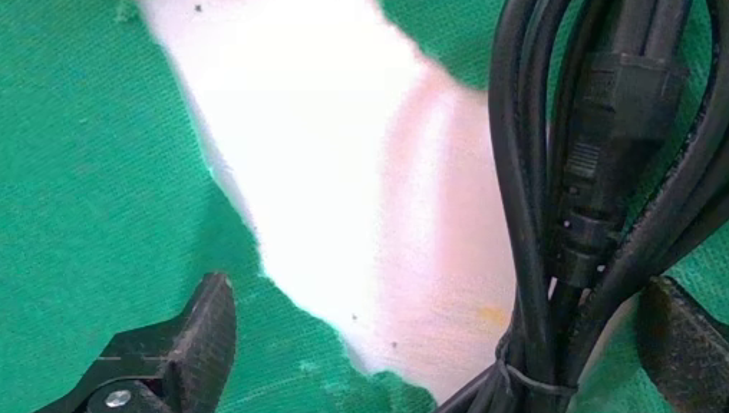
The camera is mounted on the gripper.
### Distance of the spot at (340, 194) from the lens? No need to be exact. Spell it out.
Sixteen centimetres.

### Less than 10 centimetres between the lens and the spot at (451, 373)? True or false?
False.

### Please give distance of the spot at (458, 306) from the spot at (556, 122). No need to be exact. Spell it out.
Five centimetres.

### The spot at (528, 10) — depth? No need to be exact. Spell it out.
Twelve centimetres.

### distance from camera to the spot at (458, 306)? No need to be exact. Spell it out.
Fifteen centimetres.

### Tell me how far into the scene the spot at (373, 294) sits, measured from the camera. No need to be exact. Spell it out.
Fifteen centimetres.

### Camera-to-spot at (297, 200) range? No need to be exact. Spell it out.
Sixteen centimetres.

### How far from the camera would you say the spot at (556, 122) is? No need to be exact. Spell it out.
Thirteen centimetres.

